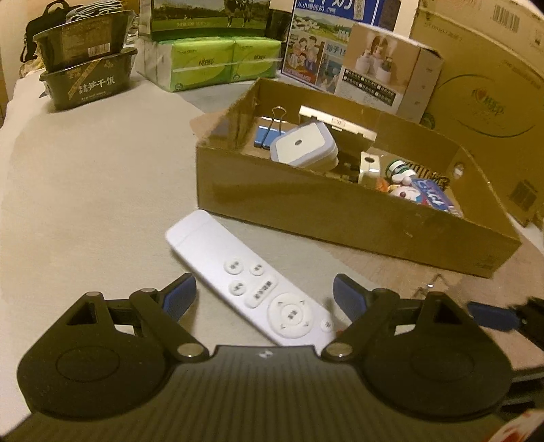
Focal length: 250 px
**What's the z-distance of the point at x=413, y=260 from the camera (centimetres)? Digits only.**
20.6

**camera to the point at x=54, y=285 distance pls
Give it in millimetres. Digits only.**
138

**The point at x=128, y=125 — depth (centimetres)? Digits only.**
30.5

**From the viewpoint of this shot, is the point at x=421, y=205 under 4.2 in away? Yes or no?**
No

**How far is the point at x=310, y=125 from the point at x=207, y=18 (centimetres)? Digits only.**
36.5

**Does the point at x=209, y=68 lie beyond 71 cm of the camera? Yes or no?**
No

